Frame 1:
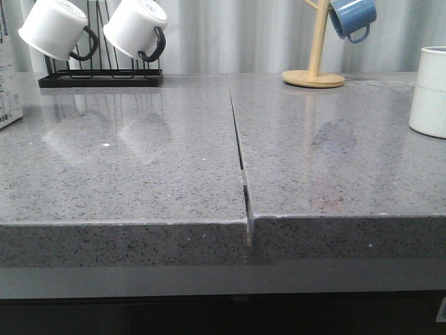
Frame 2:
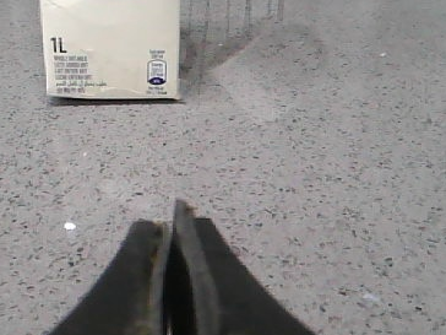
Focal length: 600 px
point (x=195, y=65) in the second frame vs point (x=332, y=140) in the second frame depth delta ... 8 cm.
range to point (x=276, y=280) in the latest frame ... 22 cm.
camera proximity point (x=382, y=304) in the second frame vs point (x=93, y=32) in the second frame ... Point (x=382, y=304) in the second frame.
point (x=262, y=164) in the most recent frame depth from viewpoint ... 28 cm.
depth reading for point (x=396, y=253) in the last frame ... 23 cm.
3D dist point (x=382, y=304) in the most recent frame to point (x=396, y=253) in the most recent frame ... 3 cm.
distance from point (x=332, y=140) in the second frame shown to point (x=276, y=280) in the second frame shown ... 11 cm.
